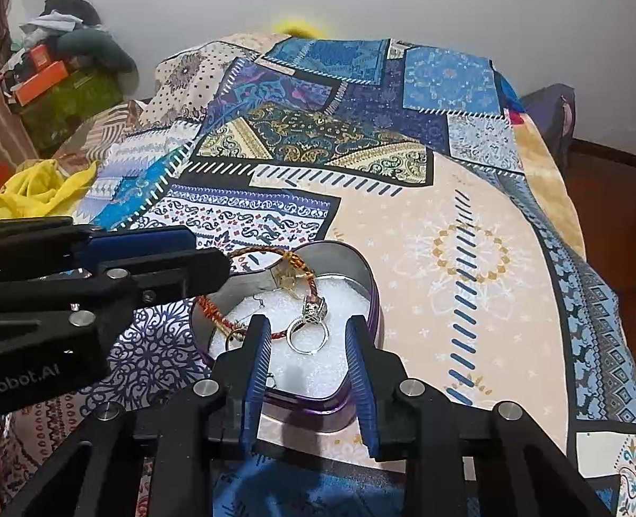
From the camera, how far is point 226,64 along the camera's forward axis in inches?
20.66

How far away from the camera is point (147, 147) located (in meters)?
0.509

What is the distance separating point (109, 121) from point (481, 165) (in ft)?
3.662

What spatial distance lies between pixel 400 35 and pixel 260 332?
4.636 ft

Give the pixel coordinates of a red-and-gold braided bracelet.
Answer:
[282,260]

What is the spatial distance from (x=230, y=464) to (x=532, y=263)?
220mm

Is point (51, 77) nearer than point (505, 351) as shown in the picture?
No

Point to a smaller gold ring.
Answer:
(235, 338)

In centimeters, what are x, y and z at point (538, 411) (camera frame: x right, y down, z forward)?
(10.9, 7.6, 12.2)

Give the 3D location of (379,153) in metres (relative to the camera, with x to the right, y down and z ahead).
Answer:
(0.059, -0.100, 0.298)

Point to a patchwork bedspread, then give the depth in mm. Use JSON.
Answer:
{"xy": [472, 224], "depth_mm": 223}

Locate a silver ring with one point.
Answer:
(308, 335)

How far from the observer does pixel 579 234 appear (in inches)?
14.09

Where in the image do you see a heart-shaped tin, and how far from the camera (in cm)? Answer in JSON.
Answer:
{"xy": [371, 293], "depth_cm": 16.6}

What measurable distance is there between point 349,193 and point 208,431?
23.0 centimetres

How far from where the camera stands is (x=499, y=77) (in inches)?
20.50

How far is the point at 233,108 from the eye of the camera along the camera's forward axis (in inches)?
16.67

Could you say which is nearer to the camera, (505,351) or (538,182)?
(505,351)

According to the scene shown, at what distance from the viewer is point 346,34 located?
3.728ft

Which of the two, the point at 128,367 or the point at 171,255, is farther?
the point at 128,367

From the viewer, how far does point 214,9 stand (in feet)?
3.578

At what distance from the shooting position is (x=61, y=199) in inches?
18.02
